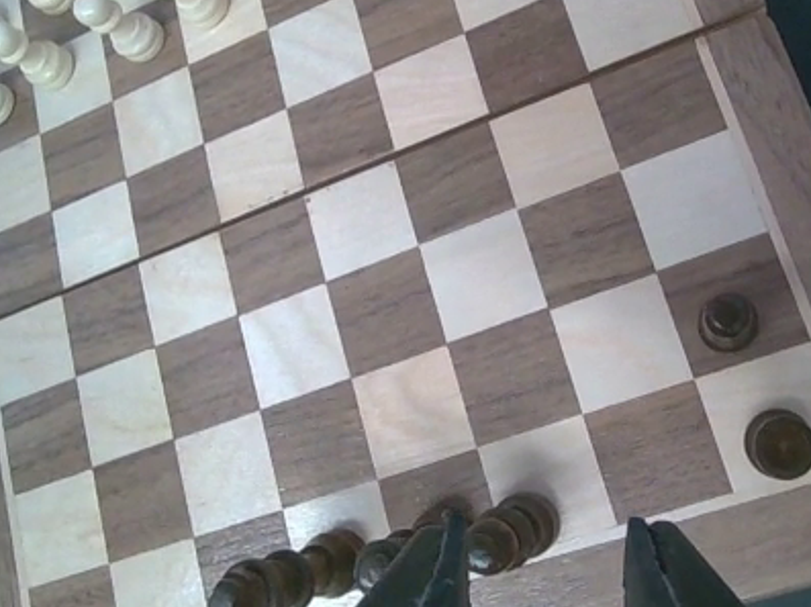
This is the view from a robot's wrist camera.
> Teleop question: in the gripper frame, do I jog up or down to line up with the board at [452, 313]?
Down.
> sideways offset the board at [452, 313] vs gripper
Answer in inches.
Left 1.0 inches.
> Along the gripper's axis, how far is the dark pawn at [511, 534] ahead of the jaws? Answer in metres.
0.066 metres.
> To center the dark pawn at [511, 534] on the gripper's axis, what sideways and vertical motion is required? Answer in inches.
Left 0.3 inches, down 2.2 inches.
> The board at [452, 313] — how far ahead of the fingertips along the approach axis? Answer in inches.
5.0 inches.
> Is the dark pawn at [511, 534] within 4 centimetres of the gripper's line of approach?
No.
